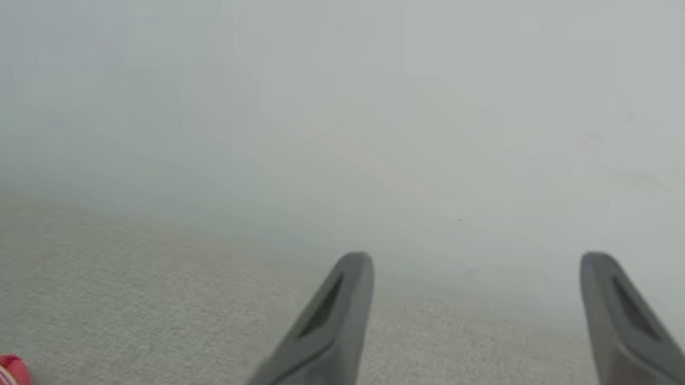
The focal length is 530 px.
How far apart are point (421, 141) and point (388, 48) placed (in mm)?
91

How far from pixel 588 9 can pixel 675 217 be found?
21.0 cm

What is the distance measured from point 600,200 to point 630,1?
178 millimetres

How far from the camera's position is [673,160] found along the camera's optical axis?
424 millimetres

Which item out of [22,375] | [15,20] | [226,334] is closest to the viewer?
[22,375]

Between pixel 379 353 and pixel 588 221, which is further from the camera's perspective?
pixel 588 221

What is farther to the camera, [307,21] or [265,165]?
[265,165]

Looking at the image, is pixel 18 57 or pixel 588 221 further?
pixel 18 57

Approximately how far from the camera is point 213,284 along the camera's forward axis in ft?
1.247

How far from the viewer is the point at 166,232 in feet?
1.477

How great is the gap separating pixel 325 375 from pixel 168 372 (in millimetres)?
246

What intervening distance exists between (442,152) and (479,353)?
0.783 feet

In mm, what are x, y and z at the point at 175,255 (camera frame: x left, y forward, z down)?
(118, 414, 47)

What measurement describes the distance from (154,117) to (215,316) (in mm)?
346

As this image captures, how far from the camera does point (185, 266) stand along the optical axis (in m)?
0.403

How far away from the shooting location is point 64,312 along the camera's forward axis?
34.5 centimetres

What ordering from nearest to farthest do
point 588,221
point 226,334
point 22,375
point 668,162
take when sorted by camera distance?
point 22,375, point 226,334, point 668,162, point 588,221

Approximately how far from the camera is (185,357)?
310mm

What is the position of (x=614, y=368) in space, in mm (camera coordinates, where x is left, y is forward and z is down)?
(-41, 72, 27)

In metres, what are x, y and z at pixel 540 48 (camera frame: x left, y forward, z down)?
(-0.171, 0.440, -0.128)

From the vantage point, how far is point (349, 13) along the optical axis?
49.8cm

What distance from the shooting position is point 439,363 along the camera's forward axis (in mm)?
312

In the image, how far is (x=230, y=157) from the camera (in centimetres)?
61.4
